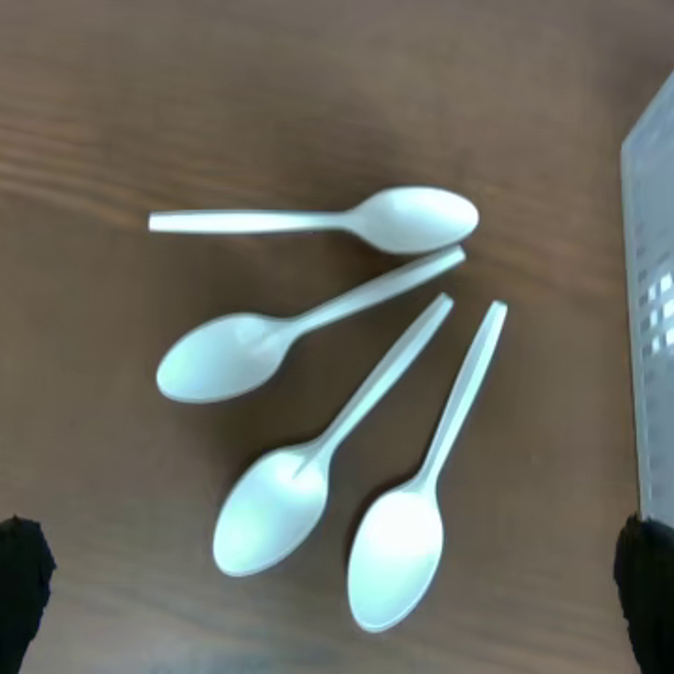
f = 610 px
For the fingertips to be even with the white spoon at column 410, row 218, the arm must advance 242 mm.
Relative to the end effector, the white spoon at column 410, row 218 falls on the right.
